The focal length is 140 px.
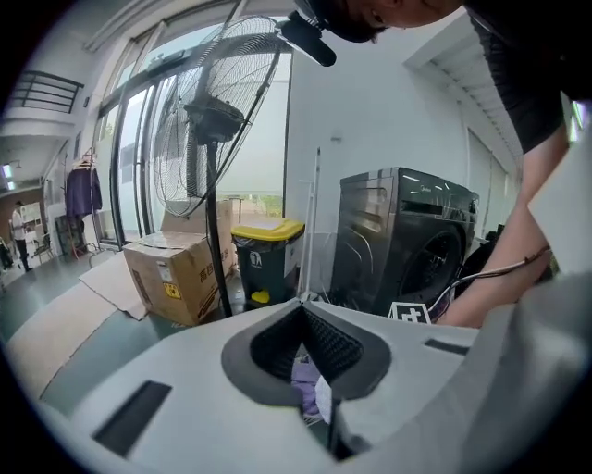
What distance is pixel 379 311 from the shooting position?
0.432 metres

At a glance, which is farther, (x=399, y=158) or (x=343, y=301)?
(x=399, y=158)

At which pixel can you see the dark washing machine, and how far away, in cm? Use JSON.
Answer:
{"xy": [408, 237], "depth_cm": 35.6}

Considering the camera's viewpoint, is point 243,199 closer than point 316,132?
No

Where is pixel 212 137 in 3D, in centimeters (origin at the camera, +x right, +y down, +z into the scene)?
(-31.2, -36.1, 40.5)

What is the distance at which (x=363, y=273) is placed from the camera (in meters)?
0.517

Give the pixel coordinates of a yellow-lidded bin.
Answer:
(266,255)

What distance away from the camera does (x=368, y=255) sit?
0.484 meters

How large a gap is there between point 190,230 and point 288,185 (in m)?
0.757

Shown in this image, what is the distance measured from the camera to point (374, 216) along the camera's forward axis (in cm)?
44.8

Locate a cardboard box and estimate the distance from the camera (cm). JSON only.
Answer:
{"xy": [176, 268], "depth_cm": 51.0}

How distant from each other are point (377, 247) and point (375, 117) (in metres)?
1.183

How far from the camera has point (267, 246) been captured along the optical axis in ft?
2.243

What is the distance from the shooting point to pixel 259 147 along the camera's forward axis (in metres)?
1.144

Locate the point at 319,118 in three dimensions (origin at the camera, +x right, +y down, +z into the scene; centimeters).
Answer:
(16.8, -88.4, 86.1)

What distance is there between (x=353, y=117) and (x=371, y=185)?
88.1cm

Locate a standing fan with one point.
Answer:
(216, 111)

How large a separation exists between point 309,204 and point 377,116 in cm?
107.2

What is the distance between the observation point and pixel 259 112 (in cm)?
104.7

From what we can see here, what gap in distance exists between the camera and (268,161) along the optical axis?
1.183m

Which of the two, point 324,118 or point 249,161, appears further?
point 249,161
